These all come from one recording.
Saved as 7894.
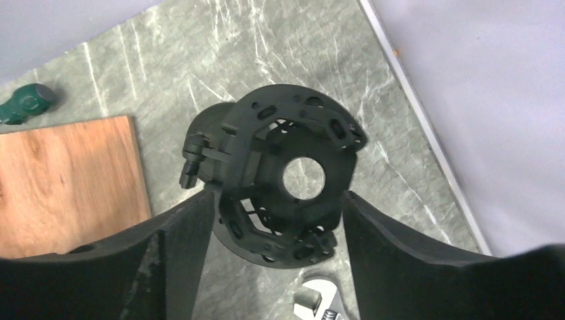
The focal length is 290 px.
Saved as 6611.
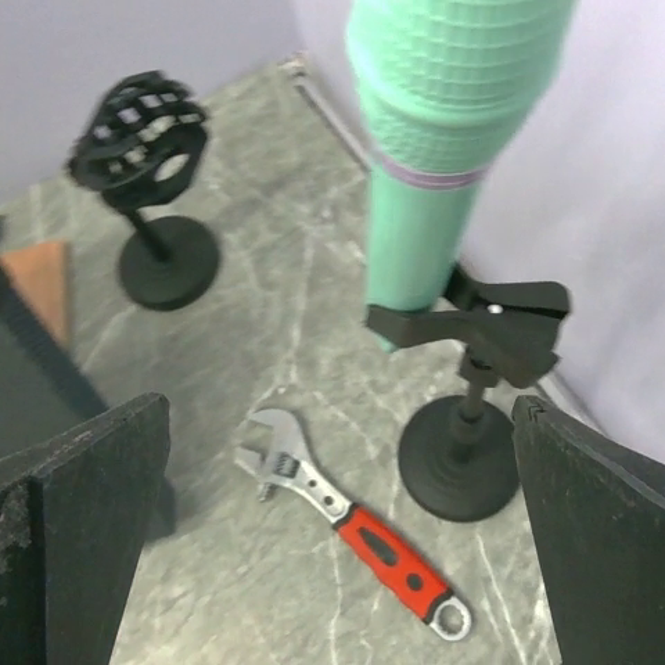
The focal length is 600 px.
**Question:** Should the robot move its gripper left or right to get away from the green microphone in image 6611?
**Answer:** left

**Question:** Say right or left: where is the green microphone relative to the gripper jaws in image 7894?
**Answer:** left

